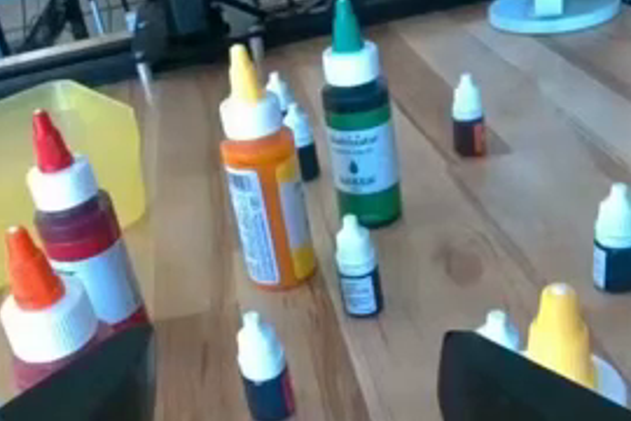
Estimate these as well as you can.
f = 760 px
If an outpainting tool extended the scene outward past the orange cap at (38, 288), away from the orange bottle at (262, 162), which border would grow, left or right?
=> left
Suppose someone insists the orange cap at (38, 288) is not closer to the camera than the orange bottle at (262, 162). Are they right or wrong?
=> wrong
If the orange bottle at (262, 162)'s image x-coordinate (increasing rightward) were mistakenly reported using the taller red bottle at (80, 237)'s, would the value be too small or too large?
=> too small
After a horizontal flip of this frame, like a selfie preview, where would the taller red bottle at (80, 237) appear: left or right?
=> right
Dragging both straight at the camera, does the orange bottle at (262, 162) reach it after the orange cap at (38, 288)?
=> yes
